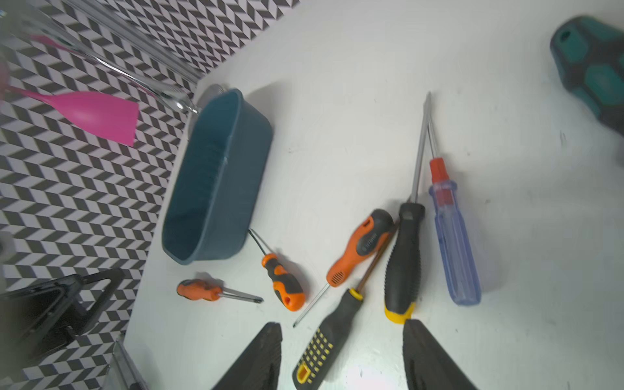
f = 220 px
Can you tell if your hand is to the left of the yellow cap at (397, 317)? Yes or no? -> yes
Toward the yellow cap at (397, 317), how far does the dotted black-and-yellow screwdriver at (317, 351) need to go in each camera direction: left/right, up/down, forward/back? Report lengths in meters. Use signs: + is right and down and forward. -> [0.059, -0.042, -0.029]
